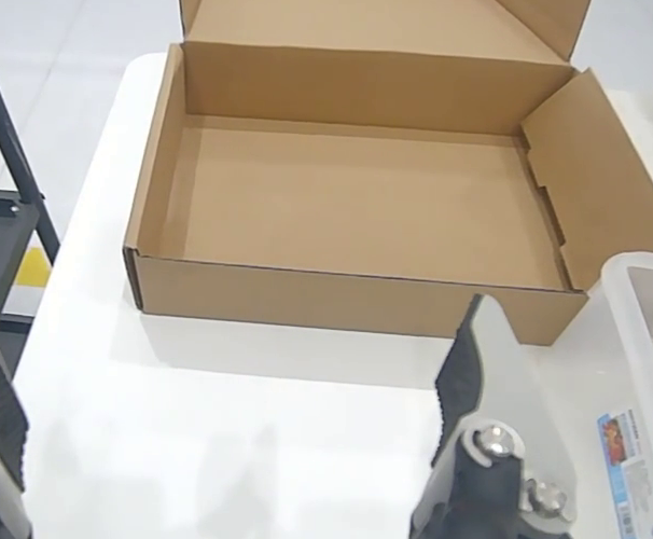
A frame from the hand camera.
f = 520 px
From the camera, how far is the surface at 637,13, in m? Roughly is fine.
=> 1.97 meters
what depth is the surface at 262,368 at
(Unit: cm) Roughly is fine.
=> 32 centimeters
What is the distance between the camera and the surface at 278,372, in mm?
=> 323 millimeters
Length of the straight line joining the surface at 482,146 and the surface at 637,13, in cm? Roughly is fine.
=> 189 centimeters
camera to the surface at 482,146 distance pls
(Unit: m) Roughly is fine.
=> 0.48 meters
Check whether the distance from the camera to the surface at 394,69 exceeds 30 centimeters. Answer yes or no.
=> Yes
